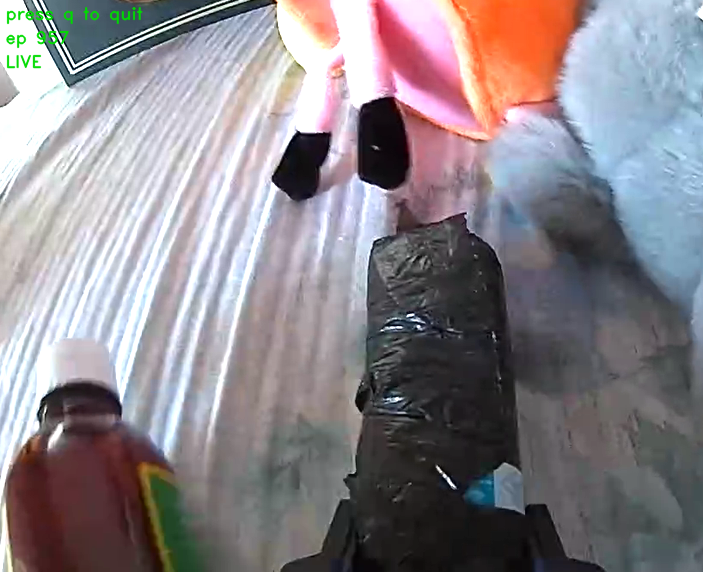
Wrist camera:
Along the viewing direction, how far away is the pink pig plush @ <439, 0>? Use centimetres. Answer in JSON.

{"result_cm": 13.3}

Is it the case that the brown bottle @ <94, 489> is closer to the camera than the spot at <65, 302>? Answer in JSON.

{"result": true}

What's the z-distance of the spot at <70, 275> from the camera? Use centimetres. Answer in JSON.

{"result_cm": 22.0}

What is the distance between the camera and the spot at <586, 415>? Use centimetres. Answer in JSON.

{"result_cm": 12.6}

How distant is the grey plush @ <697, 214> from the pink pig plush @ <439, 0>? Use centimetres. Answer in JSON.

{"result_cm": 9.1}

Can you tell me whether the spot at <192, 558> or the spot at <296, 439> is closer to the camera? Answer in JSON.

{"result": "spot at <192, 558>"}

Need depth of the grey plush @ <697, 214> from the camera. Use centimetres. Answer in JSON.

{"result_cm": 11.4}

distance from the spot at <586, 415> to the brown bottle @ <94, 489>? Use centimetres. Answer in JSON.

{"result_cm": 12.3}

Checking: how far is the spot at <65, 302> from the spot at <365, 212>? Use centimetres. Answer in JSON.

{"result_cm": 13.5}

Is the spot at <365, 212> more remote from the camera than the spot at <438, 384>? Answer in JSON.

{"result": true}

